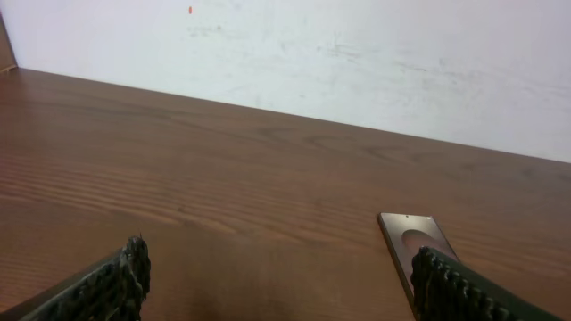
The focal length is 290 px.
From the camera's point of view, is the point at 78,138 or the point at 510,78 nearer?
the point at 78,138

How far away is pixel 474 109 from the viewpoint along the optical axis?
23.59 inches

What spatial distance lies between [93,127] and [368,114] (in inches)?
19.96

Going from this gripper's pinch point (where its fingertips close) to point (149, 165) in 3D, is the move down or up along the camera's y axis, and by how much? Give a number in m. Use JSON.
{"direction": "up", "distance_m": 0.028}

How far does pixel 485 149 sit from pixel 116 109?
0.770 m

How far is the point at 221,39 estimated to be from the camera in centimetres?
54.7

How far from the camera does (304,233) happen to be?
0.340 m

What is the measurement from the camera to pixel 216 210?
0.346m

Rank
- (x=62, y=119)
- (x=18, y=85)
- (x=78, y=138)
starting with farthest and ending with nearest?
(x=18, y=85) > (x=62, y=119) > (x=78, y=138)

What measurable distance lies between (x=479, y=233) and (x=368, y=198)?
15.5cm

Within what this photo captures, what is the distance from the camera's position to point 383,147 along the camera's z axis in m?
0.569

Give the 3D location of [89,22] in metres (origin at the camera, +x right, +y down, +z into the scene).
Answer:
(-0.373, -0.261, 0.540)

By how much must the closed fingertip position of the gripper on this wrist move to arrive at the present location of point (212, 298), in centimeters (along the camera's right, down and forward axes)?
(-6.5, 8.8, 16.0)

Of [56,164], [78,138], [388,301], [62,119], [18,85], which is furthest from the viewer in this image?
[18,85]

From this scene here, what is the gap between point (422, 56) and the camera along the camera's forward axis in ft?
1.797

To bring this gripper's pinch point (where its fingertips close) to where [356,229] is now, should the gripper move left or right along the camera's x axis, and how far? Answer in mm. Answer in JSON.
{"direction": "right", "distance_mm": 86}

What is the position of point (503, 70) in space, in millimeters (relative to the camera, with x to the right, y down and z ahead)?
(418, -175, 555)

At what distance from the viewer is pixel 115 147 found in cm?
42.0

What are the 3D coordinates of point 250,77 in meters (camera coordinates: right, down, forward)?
(-0.075, -0.169, 0.583)

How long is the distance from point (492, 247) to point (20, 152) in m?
0.628

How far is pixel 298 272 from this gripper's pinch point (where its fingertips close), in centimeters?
21.3

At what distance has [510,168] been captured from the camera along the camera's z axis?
1.922ft

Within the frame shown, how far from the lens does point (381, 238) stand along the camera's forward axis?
352mm

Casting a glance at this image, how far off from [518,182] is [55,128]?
0.797 m

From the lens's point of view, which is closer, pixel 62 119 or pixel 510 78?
pixel 62 119

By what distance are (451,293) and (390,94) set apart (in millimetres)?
563
